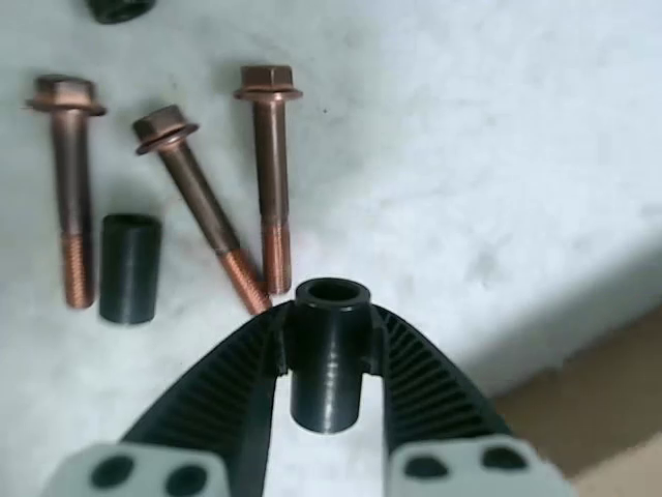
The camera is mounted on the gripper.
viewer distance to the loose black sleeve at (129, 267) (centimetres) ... 14.4
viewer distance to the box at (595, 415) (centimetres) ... 14.8
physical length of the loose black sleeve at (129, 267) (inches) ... 1.4
